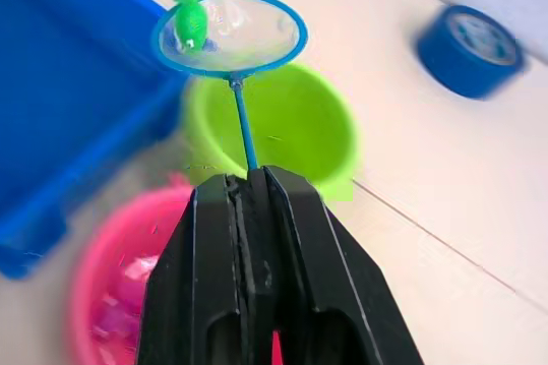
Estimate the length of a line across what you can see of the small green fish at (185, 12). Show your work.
Real span ≈ 1.5 cm
Edges: (174, 14), (204, 9)
Span in pixels = √((204 - 174)² + (14 - 9)²) = 30 px
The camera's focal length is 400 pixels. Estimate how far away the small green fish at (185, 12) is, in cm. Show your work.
Depth = focal length × real span / span in pixels = 400 × 1.5 / 30 = 20.0 cm
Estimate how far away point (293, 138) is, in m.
0.310
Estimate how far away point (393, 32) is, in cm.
51.2
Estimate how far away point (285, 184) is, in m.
0.077
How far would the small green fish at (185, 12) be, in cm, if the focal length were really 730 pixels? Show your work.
Depth = focal length × real span / span in pixels = 730 × 1.5 / 30 = 36.5 cm
